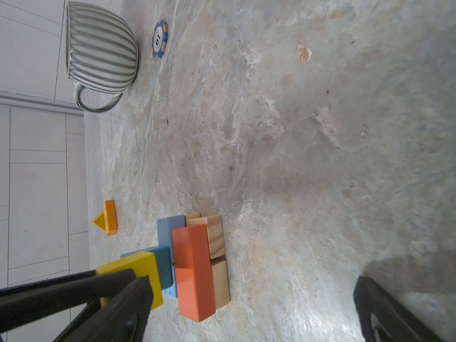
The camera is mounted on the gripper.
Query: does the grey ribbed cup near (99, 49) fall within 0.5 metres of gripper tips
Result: Yes
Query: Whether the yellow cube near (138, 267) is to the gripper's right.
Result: No
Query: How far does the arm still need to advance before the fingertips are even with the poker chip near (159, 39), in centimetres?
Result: ~22.9 centimetres
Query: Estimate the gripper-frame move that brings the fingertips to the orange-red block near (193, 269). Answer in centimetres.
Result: Left 3.9 centimetres / down 3.6 centimetres / forward 4.1 centimetres
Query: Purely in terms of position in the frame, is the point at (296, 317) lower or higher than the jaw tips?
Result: Lower
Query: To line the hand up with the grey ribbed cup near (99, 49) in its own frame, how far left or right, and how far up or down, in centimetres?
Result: Left 18.7 centimetres / up 9.6 centimetres
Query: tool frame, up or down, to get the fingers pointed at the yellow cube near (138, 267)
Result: Down
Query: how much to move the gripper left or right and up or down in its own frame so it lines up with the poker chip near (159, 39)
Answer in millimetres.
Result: Left 106 millimetres / up 105 millimetres
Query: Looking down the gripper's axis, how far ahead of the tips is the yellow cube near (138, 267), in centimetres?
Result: ~4.3 centimetres
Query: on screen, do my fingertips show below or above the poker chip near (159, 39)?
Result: Below
